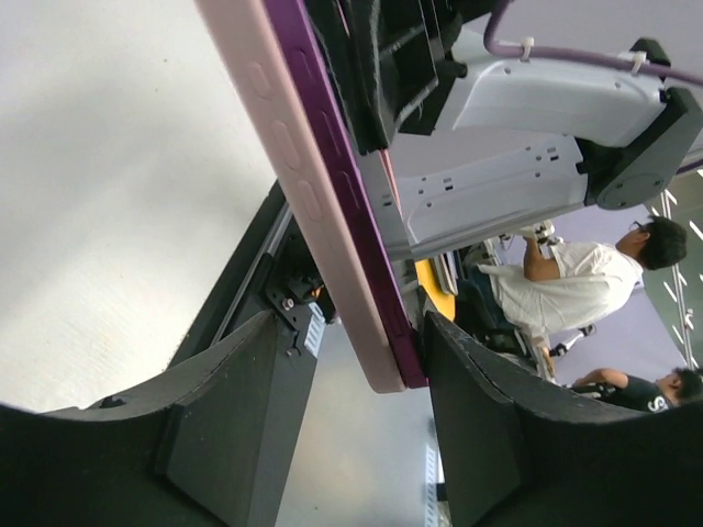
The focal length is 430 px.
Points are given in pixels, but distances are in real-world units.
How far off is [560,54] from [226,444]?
0.357m

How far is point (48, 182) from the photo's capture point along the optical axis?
295mm

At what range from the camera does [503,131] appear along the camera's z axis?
70.8 centimetres

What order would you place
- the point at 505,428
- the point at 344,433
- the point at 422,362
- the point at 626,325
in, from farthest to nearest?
the point at 626,325 > the point at 344,433 > the point at 422,362 > the point at 505,428

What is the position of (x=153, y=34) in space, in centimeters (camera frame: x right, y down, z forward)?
(-20.4, -24.0, 43.4)

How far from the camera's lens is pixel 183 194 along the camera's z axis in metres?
0.407

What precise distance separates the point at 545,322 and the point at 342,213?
2.061 m

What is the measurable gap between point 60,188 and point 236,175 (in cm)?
20.9

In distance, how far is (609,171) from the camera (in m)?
0.388

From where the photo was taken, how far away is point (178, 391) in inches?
3.13

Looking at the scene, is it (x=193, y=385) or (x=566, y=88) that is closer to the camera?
(x=193, y=385)

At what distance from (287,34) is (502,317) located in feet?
6.731

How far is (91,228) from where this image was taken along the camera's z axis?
0.313 metres

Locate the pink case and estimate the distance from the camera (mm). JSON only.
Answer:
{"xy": [288, 144], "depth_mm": 101}

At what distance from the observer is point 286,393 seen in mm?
447

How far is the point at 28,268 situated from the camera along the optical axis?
267mm

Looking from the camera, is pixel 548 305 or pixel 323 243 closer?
pixel 323 243

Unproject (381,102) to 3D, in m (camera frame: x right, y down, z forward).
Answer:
(0.009, -0.056, 0.144)
